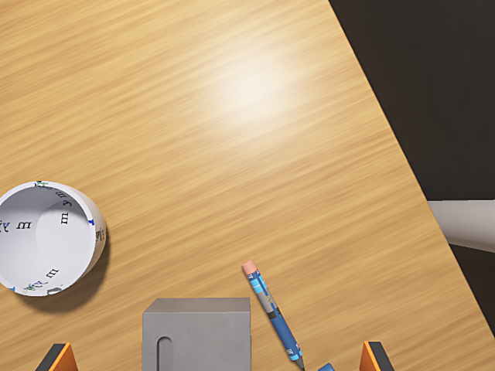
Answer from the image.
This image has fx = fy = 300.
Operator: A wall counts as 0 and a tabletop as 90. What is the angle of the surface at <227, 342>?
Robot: 90°
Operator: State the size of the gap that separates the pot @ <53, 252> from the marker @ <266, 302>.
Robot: 13.6 centimeters
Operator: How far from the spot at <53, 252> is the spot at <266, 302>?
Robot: 22.6 centimeters
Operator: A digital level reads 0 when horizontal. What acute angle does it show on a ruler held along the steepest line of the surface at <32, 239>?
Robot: 60°
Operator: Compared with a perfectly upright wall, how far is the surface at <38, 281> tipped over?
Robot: 12°
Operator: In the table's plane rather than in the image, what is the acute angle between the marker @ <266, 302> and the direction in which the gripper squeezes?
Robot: 62°
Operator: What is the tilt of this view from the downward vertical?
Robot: 4°
